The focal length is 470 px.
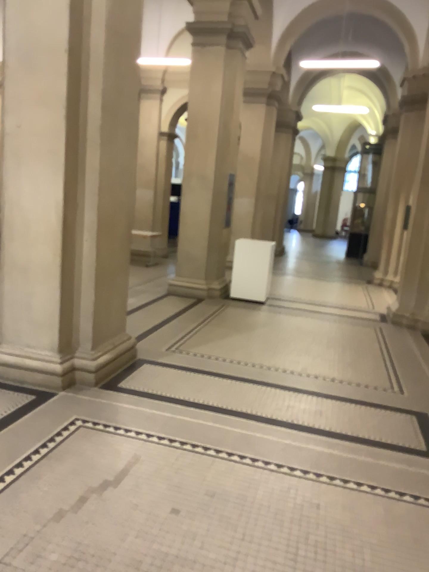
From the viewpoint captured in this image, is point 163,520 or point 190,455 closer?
point 163,520

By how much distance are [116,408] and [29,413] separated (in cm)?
60

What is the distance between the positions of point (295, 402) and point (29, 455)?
2.10 m

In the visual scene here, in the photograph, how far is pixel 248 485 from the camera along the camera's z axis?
2701mm

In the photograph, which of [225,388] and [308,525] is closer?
[308,525]

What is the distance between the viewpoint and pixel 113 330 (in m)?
4.31

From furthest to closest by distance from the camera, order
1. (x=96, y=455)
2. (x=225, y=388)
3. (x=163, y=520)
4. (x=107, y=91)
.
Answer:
(x=225, y=388)
(x=107, y=91)
(x=96, y=455)
(x=163, y=520)

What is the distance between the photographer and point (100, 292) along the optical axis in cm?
401

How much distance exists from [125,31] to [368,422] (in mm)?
3560

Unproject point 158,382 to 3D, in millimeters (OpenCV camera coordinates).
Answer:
(-476, 886, 4051)

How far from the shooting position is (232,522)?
2.37 metres

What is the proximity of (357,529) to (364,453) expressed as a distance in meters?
0.82

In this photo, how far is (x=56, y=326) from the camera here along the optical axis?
3.73m

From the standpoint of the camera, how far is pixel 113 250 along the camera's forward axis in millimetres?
4176

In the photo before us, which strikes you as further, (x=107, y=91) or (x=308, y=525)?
(x=107, y=91)

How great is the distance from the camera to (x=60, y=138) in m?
3.52

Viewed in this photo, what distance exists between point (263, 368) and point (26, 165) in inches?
109

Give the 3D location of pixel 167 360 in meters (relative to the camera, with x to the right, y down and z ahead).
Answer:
(-0.45, 0.78, 4.58)

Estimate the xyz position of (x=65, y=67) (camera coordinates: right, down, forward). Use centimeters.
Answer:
(-110, -157, 346)

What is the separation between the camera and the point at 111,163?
3.93m

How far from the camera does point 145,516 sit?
2354mm

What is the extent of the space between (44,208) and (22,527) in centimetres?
226

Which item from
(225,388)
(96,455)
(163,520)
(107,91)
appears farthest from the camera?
(225,388)
